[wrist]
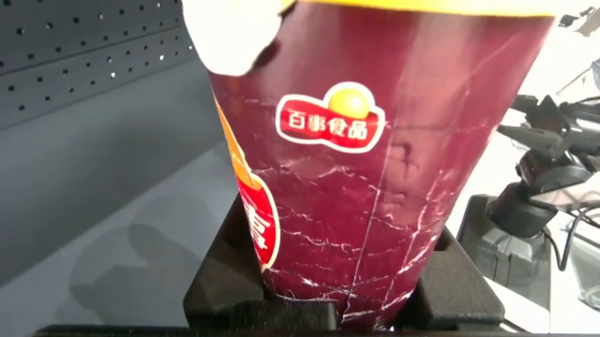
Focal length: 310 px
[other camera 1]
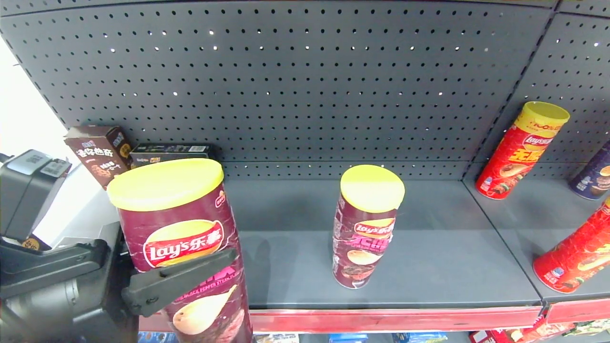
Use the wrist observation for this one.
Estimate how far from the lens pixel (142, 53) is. About 39.2 cm
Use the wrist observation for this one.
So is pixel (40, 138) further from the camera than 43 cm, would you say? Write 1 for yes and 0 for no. 0
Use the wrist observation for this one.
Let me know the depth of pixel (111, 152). About 32.5 cm
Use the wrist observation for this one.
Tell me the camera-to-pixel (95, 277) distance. About 24.2 cm
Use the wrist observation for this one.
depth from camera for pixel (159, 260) About 26.6 cm
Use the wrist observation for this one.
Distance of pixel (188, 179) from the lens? About 33.1 cm
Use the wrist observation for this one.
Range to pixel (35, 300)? About 22.3 cm
